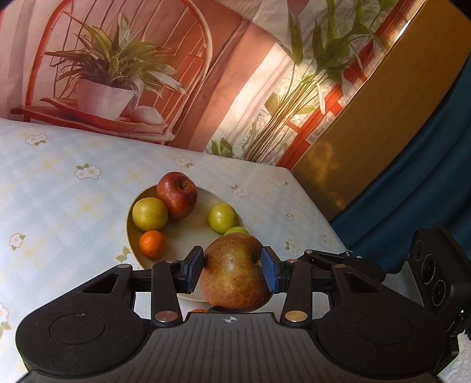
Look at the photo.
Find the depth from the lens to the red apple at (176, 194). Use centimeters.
28.9 cm.
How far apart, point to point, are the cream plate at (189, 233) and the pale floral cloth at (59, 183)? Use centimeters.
21.5 cm.
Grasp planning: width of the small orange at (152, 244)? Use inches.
1.3 in.
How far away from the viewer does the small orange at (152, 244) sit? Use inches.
9.6 in.
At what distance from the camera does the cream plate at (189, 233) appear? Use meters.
0.320 m.
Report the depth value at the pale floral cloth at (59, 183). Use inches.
9.8 in.
